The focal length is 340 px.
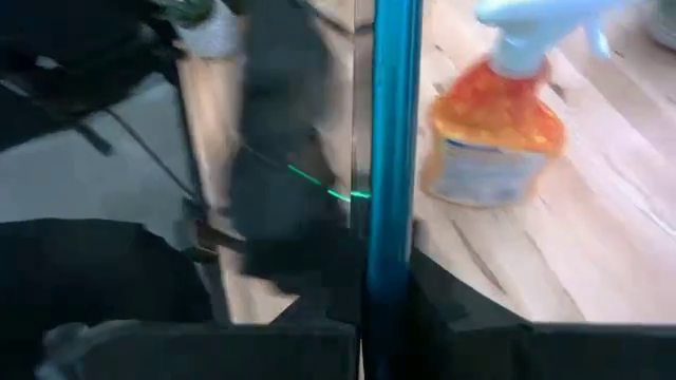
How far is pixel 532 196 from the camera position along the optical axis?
0.397m

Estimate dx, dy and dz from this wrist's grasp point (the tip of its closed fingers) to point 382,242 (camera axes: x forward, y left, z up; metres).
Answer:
(-0.034, 0.001, 0.008)

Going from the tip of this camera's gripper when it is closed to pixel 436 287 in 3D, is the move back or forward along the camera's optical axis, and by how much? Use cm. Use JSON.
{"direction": "back", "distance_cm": 3.8}

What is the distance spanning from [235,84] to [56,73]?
1.157ft

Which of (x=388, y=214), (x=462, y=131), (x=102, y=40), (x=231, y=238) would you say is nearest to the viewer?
(x=388, y=214)

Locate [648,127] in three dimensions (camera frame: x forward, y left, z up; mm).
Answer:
(403, -365, 78)

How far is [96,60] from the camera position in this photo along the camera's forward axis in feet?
2.058

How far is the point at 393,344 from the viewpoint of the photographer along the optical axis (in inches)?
3.08

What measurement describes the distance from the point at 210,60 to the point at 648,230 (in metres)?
0.654

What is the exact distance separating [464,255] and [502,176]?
0.341 ft

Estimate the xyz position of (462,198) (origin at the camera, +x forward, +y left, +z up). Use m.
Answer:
(0.394, -0.140, -0.007)

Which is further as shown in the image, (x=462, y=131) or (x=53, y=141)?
(x=53, y=141)

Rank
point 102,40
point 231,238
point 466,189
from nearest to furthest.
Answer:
1. point 466,189
2. point 231,238
3. point 102,40

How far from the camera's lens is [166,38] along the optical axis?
2.030ft

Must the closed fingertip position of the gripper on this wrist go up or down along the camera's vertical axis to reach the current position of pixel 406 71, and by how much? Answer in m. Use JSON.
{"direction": "up", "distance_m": 0.042}

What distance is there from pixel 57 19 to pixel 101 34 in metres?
0.063

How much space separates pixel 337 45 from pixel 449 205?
0.313 metres

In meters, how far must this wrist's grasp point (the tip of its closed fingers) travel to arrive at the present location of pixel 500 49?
0.188

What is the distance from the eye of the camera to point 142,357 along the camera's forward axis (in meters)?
0.036

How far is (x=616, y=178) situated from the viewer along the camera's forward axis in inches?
15.23

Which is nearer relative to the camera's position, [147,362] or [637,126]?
[147,362]

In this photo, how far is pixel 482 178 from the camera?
34.0 centimetres

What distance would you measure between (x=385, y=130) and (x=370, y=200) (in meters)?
0.016

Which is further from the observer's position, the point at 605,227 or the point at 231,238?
the point at 231,238

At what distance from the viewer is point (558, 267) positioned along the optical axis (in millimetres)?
363

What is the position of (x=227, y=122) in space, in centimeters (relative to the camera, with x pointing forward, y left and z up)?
(52.9, 17.4, 10.8)

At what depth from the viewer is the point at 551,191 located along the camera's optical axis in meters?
0.395
